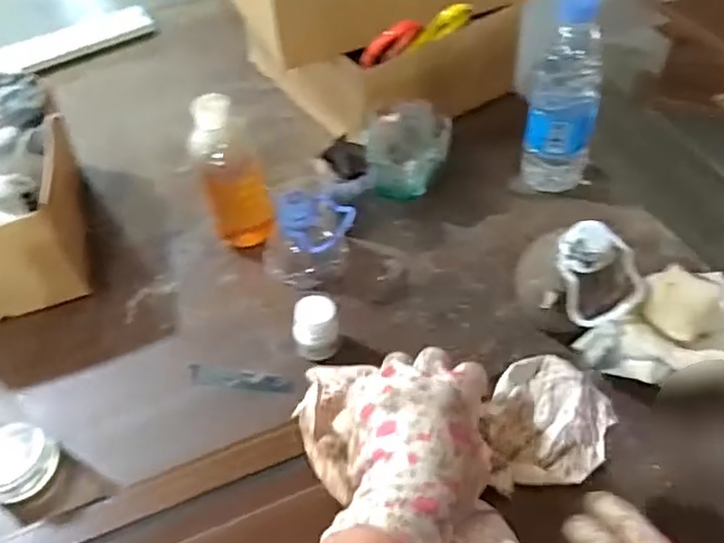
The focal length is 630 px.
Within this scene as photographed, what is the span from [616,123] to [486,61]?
1.413 feet

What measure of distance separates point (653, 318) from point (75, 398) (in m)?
0.504

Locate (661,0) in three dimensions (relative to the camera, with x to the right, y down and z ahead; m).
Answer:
(0.457, -0.414, 0.982)

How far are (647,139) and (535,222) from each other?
464 millimetres

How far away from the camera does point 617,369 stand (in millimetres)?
535

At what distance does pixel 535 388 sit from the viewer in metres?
0.440

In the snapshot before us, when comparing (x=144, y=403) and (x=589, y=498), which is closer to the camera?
(x=589, y=498)

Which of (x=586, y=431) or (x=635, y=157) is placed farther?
(x=635, y=157)

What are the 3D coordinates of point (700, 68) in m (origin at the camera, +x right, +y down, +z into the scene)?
(0.515, -0.308, 0.981)

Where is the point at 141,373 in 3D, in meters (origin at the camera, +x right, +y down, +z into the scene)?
(-0.210, 0.097, 0.589)

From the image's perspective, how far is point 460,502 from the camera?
0.355 metres

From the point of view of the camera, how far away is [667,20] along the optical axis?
1.002 m

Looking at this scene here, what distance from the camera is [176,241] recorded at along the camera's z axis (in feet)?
2.269

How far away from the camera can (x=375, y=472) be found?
1.199ft

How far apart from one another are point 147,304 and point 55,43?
0.578 m

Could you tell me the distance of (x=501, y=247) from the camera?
0.657 metres

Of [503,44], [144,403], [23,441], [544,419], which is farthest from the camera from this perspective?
[503,44]

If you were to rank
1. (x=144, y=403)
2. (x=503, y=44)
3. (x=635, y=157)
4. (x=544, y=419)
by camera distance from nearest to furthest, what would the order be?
(x=544, y=419) < (x=144, y=403) < (x=503, y=44) < (x=635, y=157)

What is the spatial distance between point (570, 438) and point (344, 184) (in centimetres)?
34.4

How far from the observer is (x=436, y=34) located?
687mm

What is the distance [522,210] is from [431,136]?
0.128 metres

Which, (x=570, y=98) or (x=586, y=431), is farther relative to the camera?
(x=570, y=98)

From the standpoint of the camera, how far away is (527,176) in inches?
28.83
